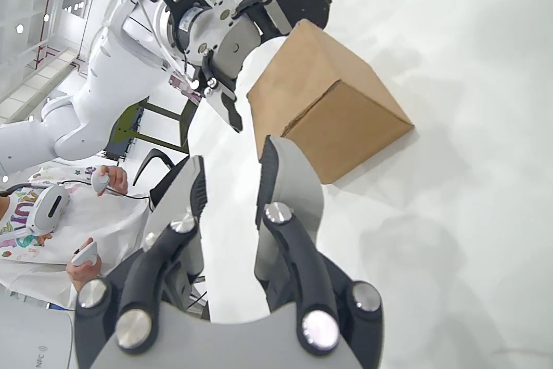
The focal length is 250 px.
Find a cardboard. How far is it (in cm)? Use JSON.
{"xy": [317, 96], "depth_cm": 15.0}
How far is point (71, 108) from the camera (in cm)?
42.5
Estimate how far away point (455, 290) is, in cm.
12.9
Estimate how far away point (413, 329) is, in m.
0.140
